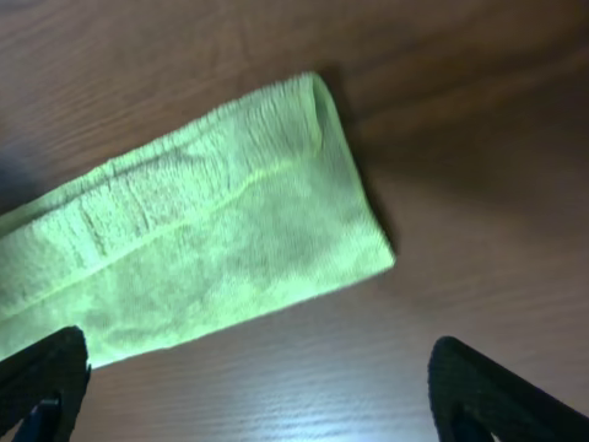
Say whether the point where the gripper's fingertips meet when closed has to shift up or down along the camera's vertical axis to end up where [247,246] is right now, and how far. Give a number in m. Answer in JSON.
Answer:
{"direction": "up", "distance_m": 0.020}

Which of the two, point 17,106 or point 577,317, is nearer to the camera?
point 577,317

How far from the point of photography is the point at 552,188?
0.635 ft

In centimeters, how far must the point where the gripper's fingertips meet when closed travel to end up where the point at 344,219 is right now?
13.1

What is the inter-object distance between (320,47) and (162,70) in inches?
4.26

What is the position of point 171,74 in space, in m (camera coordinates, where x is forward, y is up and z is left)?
(0.258, 0.098, 0.083)

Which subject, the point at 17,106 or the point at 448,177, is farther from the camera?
the point at 17,106

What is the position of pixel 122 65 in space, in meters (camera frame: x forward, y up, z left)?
(0.270, 0.110, 0.122)

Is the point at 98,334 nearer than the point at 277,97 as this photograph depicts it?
No

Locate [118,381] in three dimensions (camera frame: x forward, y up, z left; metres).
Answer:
(0.252, -0.106, 0.116)

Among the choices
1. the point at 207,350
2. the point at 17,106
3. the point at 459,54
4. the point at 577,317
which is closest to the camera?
the point at 577,317

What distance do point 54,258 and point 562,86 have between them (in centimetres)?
30.4

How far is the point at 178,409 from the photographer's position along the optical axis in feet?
0.783

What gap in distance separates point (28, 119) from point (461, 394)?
0.341 m

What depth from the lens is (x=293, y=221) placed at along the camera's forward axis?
22.1 centimetres

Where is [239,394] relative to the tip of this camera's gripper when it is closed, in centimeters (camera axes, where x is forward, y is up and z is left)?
(13.4, -6.6, 2.3)

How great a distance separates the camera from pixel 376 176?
21.7 centimetres

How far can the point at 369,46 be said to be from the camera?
0.730 ft

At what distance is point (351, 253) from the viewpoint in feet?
0.703

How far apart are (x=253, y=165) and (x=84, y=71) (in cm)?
16.6

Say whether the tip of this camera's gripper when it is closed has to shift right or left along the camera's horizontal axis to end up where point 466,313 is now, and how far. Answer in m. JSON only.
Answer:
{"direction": "right", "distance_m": 0.092}

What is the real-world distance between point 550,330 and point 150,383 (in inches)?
8.68

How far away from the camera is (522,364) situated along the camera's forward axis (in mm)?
192

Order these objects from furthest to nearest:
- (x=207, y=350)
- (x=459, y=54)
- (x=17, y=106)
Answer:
(x=17, y=106) → (x=207, y=350) → (x=459, y=54)

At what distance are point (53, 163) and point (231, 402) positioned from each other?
0.214 metres

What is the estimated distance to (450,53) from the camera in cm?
21.1

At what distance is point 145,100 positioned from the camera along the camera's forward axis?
0.862ft
